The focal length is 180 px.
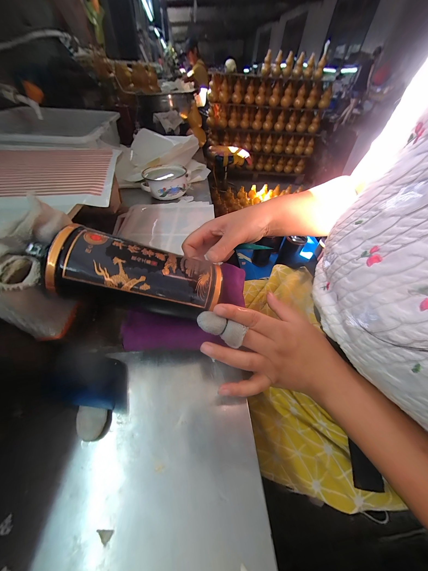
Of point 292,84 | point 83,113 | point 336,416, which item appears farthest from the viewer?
point 292,84

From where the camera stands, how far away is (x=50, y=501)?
0.164 metres

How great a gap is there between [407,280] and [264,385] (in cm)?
16.5

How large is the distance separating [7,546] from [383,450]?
33.8 cm

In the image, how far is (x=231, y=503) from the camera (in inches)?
6.61

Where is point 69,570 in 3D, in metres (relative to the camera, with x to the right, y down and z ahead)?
(-0.113, 0.224, 0.142)

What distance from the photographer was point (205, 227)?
259 millimetres

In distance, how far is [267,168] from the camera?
2.075 meters

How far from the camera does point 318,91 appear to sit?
1.668 metres

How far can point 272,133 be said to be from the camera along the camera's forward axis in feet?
6.167

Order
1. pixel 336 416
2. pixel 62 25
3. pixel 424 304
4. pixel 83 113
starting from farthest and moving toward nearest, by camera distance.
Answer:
pixel 62 25 → pixel 83 113 → pixel 336 416 → pixel 424 304

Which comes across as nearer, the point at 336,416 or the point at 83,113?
the point at 336,416

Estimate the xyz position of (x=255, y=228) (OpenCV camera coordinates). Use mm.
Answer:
(56, -77, 245)

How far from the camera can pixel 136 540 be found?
15.2cm

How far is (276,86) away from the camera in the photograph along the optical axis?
164.7cm

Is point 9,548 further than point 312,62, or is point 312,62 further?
point 312,62

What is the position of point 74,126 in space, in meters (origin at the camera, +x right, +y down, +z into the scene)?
(-0.663, -0.757, 0.859)

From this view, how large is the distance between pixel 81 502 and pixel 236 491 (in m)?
0.141

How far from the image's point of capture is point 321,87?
5.493ft

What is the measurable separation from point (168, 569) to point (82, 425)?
0.453ft

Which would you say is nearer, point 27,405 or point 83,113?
point 27,405

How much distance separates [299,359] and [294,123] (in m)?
2.469

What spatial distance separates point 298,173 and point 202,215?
2145 mm
